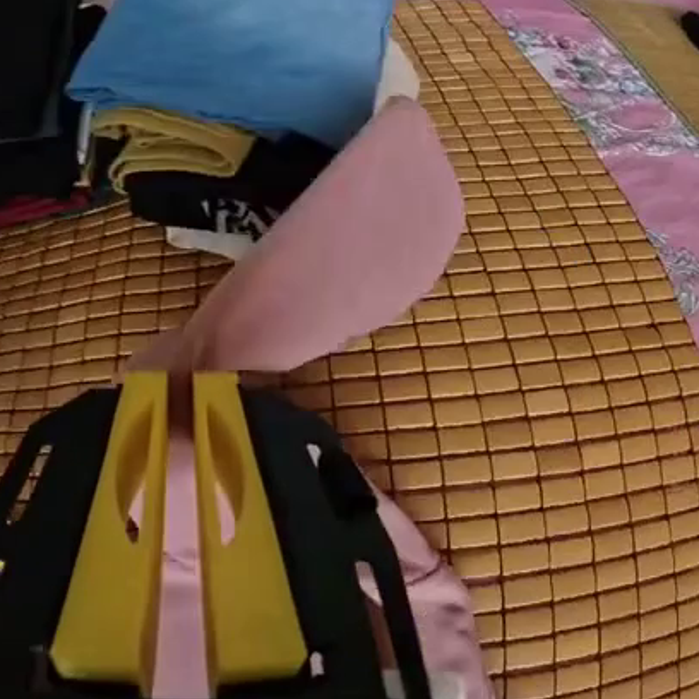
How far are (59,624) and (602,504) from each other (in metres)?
0.383

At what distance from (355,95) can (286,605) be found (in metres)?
0.320

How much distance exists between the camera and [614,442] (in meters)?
0.364

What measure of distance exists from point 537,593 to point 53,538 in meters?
0.347

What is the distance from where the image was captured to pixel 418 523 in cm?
34.1

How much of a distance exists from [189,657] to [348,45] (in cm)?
44.4

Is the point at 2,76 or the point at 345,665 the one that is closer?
the point at 345,665

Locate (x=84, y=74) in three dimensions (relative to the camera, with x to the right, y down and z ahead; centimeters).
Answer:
(-17.7, -20.8, 28.4)

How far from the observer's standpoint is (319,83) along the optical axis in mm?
303

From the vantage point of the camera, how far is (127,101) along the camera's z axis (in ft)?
0.987

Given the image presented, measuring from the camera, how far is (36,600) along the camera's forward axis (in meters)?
0.053

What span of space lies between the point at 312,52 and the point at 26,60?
235mm

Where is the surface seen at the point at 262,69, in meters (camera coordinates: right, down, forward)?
(-0.047, -0.190, 0.297)

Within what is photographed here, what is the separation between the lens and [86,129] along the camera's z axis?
13.73 inches

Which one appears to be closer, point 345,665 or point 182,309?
point 345,665

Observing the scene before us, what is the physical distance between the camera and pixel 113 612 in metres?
0.056

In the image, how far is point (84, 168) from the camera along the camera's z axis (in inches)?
14.38

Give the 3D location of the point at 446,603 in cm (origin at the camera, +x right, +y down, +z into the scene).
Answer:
(7.7, 17.2, 31.5)

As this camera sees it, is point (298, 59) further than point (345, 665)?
Yes

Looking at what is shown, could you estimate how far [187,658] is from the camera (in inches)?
11.51
